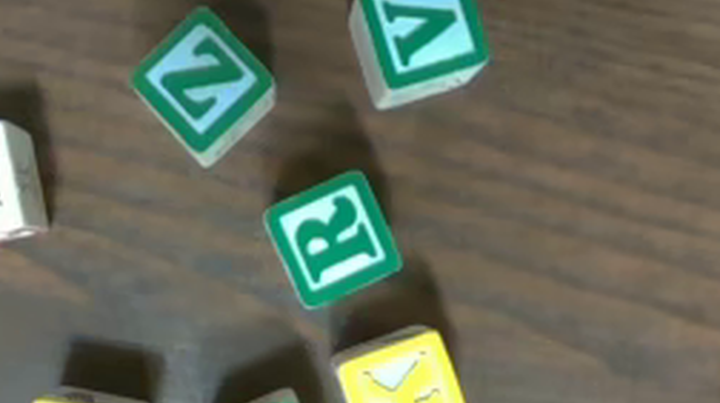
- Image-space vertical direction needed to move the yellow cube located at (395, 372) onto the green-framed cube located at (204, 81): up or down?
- up
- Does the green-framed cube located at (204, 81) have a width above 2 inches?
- nope
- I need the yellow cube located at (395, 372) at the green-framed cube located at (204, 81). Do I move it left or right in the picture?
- left
